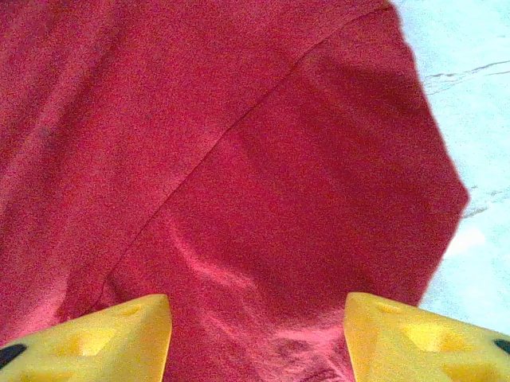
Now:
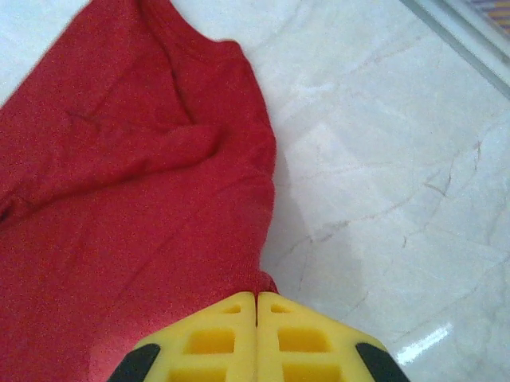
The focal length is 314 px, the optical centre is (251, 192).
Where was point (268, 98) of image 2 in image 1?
out of view
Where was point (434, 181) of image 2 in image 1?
out of view
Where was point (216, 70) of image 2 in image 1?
out of view
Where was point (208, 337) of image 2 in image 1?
on the gripper
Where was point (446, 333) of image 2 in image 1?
out of view
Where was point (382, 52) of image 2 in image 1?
out of view
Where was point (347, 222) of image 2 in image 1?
out of view
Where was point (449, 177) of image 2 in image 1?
out of view
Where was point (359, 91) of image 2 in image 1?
out of view
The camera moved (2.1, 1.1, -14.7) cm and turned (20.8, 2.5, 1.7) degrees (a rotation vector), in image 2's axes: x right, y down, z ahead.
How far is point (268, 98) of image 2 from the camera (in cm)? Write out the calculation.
Same point in image 1: out of view, so can't triangulate
Depth ≈ 29.3 cm
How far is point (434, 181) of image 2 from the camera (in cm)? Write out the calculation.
Same point in image 1: out of view, so can't triangulate
Depth ≈ 25.0 cm
